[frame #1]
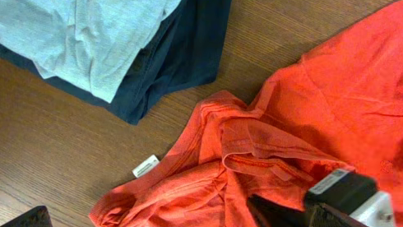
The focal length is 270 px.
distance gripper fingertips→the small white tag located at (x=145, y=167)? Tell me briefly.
0.224 m.
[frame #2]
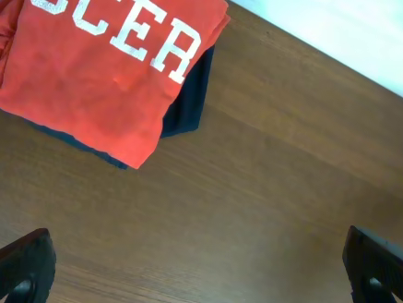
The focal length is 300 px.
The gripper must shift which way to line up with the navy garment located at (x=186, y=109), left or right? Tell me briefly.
Left.
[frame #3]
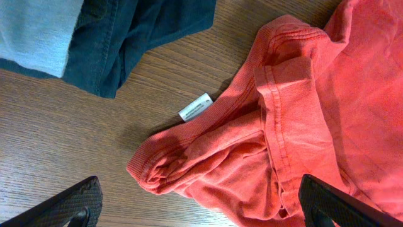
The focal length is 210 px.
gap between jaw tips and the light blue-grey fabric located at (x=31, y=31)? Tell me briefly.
Close to 0.111 m.
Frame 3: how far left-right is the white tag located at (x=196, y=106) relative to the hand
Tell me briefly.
For the white tag located at (x=196, y=106): 0.006 m left.
